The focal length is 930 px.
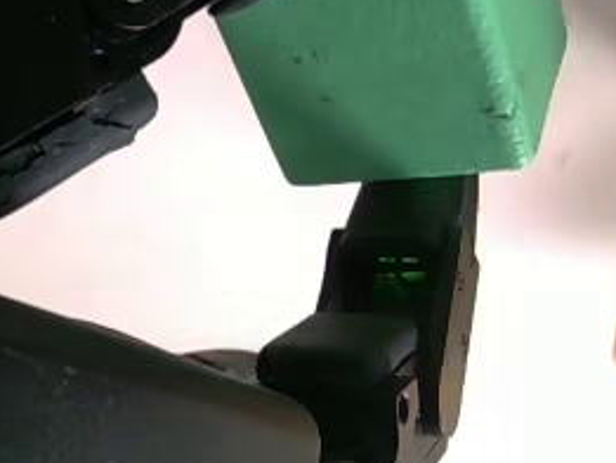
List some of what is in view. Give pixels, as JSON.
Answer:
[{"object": "green block", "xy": [407, 41]}]

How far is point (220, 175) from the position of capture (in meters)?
0.387

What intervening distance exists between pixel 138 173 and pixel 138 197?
2.1 cm

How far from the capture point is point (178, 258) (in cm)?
46.3

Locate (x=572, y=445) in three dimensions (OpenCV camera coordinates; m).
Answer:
(0.134, 0.108, 0.490)

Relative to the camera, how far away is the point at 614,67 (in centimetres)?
27.5

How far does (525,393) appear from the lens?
0.460 meters

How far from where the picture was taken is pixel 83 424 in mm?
71

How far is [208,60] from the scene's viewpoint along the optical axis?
12.89 inches

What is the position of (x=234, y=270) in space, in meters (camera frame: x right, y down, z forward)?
(-0.036, 0.018, 0.454)

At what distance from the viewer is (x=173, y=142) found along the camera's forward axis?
1.236ft

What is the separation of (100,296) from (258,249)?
146 mm

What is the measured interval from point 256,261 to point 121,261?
0.087 metres

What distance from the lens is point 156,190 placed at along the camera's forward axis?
41.3 cm
